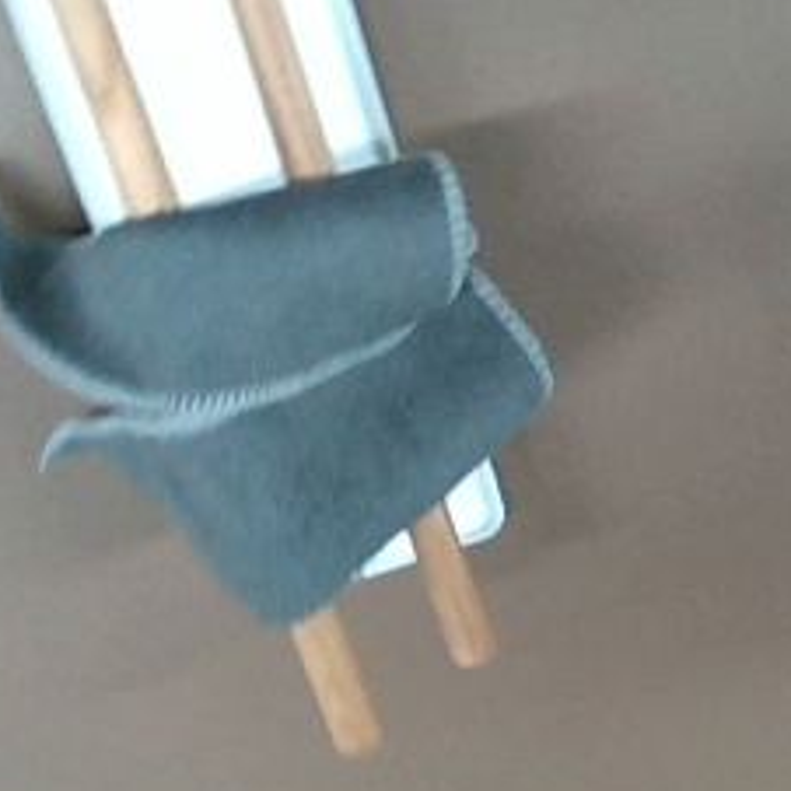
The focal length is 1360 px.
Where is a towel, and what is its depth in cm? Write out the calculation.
Pixel: (299, 355)
Endpoints: (253, 197), (263, 617)
Size in the image = √((263 − 253)² + (617 − 197)²) = 420 px
Real size ≈ 11.7 cm
Distance = focal length × real size / size in the image = 1360 × 11.7 / 420 = 37.9 cm
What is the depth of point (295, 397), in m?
0.37
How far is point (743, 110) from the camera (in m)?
0.50
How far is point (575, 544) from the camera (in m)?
0.53
